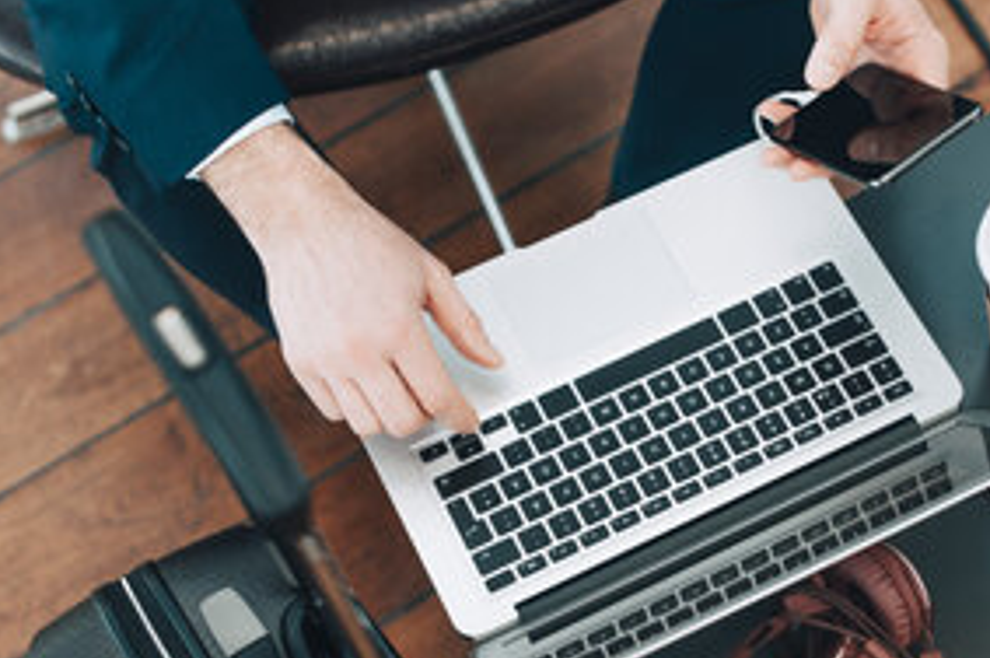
Relative to the camera, the laptop keyboard at pixel (662, 425) sits at a depth of 1.35 m.
From where the picture was taken, the laptop at pixel (683, 425) is about 1.35 m away.
The silver laptop lid at pixel (760, 551) lies at roughly 1.29 m from the camera.
Point (453, 453) has a depth from the camera of 1.35 m.
The camera's distance to point (711, 50) is greater than its distance to point (792, 250) by 0.33 m.
Measured from the camera, point (620, 610) is 1.29 m away.
From the silver laptop lid at pixel (760, 551) to the laptop at pixel (683, 425) it is 0.10 m.
